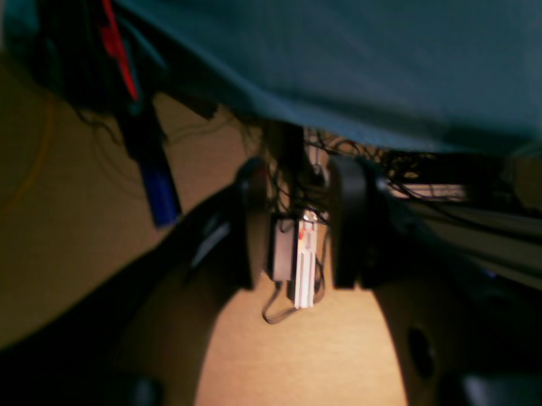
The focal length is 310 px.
- I want to know how far the spot at (84, 206) is from the camera. (Unit: cm)
- Roughly 93.2 cm.
- In this picture, how far from the camera is the spot at (5, 87)? (Unit: cm)
- Maybe 88.4 cm.
- What distance separates the spot at (227, 35) from the camera? (Unit: cm)
- Around 21.5 cm.
- From the camera, how far is the spot at (400, 106)? (Unit: cm)
- The spot at (400, 106) sits about 24.2 cm away.
- Please report the distance between the lens and the spot at (86, 263). (Unit: cm)
- Roughly 94.3 cm.
